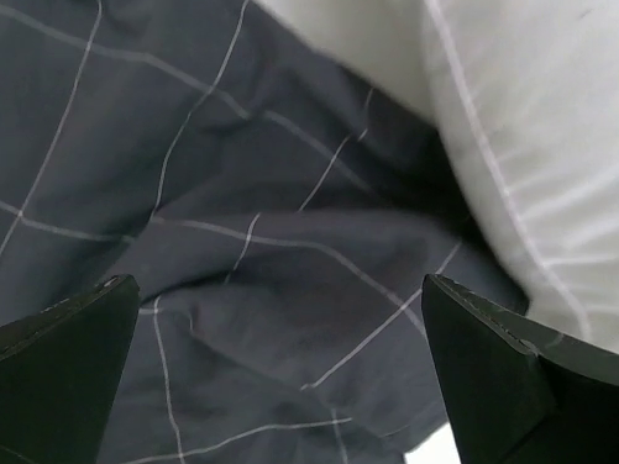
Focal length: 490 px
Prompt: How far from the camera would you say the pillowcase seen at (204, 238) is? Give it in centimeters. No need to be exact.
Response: Around 23 cm.

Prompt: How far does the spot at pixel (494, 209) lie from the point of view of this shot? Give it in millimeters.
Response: Around 211 mm.

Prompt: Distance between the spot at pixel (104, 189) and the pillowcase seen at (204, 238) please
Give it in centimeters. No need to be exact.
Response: Around 7 cm.

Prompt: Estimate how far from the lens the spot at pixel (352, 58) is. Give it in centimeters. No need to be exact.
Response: Around 28 cm.

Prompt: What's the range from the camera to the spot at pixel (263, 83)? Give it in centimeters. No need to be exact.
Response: Around 26 cm.

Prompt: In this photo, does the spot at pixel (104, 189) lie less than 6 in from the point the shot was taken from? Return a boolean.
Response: False

